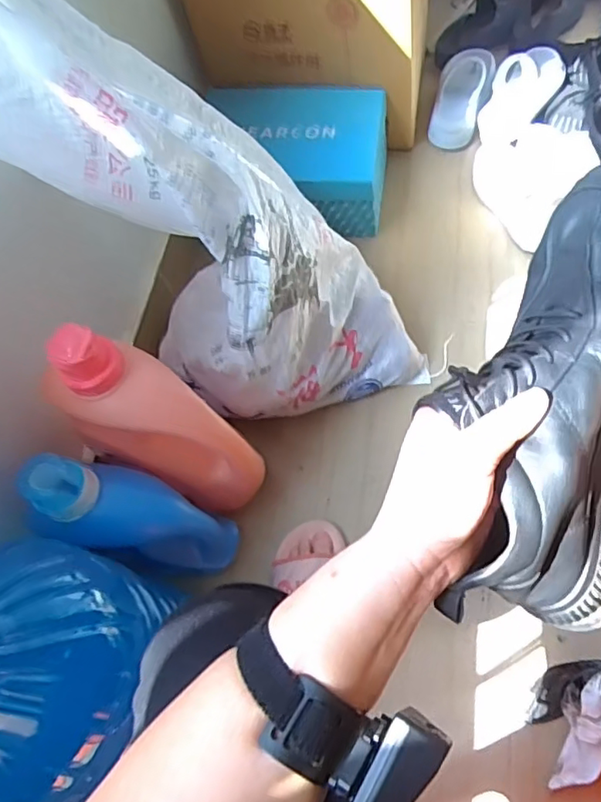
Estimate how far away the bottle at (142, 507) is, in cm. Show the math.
Opposite edges: (17, 480), (238, 548)
True span ≈ 27.6 cm
Apparent span = √((238 - 17)² + (548 - 480)²) = 231 px
Focal length ≈ 570 px
Distance = focal length · true span / apparent span = 570 · 27.6 / 231 = 68.1 cm
